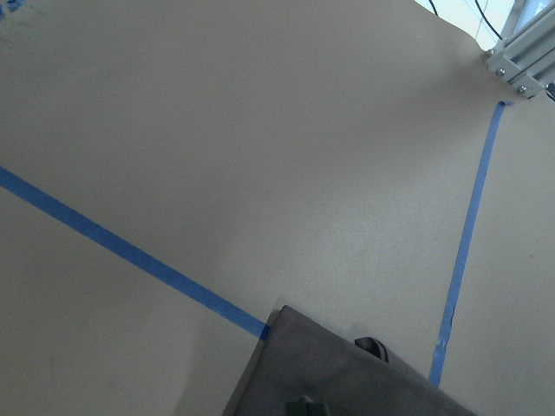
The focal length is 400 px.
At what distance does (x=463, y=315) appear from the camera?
0.333 meters

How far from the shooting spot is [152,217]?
0.268 meters

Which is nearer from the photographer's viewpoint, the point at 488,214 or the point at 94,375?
the point at 94,375

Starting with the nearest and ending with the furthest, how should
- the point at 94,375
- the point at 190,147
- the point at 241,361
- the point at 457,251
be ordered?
the point at 94,375 < the point at 241,361 < the point at 190,147 < the point at 457,251

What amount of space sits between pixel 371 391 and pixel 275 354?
7.4 cm

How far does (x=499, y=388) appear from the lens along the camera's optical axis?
1.051 feet

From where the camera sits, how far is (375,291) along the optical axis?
311 millimetres

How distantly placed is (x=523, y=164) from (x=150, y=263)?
15.42 inches

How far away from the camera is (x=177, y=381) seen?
0.240m

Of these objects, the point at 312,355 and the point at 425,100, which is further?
the point at 425,100

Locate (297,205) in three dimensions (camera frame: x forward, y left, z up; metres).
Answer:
(0.311, -0.015, 0.004)

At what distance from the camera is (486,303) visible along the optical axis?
34.6 centimetres

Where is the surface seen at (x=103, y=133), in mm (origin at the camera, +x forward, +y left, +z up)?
(276, 119, 52)

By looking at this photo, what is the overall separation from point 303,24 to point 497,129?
23.4 cm

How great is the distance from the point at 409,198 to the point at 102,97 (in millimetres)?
259

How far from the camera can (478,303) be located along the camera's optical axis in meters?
0.343

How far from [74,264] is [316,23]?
0.997 ft

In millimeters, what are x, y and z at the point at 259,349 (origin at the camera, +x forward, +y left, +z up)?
(262, 12, -91)

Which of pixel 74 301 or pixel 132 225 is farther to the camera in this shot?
pixel 132 225

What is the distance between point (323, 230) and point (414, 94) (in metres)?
0.191

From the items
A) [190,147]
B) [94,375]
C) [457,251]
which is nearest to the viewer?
[94,375]

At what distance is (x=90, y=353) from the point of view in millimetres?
229

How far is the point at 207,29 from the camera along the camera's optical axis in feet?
1.115
